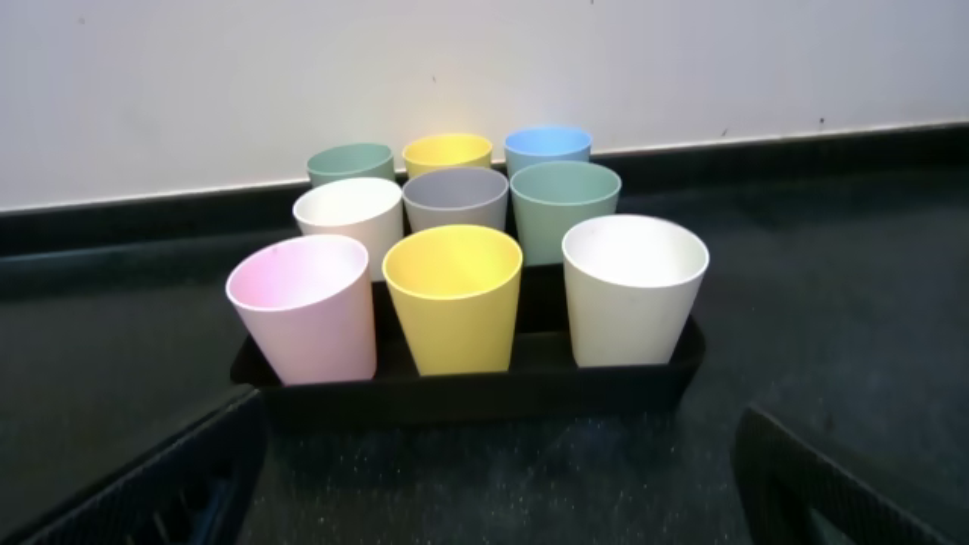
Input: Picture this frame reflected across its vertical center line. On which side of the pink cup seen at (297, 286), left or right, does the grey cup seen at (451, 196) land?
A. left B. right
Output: A
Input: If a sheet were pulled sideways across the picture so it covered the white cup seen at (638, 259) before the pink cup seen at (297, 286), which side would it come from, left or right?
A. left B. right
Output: B
